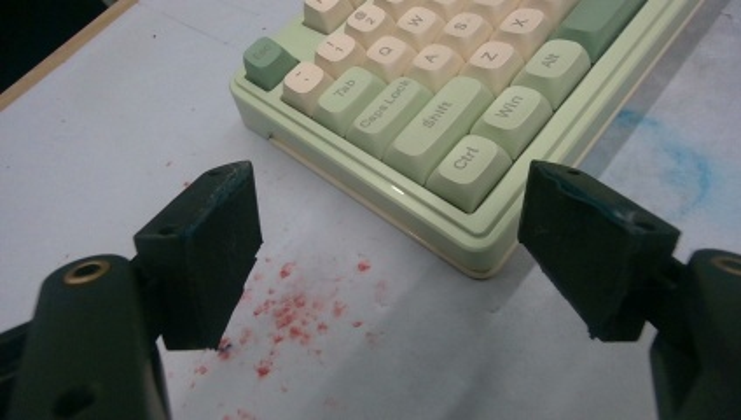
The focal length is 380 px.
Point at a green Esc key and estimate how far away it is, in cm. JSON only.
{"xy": [271, 62], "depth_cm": 15.9}
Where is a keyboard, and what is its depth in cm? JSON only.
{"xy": [415, 93], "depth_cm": 13.4}
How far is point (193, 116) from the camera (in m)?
0.221
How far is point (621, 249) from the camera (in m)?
0.071
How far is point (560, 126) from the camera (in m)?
0.120
